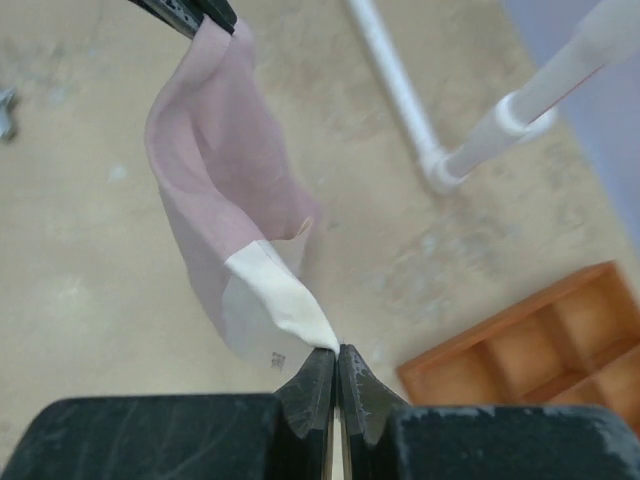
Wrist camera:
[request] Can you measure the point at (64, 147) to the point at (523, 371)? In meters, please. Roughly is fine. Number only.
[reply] 0.54
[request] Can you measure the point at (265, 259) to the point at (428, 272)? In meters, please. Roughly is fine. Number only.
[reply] 0.36
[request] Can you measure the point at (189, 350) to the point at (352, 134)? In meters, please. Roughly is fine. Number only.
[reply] 0.29
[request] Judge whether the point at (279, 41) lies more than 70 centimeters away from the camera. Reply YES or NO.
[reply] NO.
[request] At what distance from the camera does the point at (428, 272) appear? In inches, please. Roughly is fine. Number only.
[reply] 19
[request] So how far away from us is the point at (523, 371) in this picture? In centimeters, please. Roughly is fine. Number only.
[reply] 45
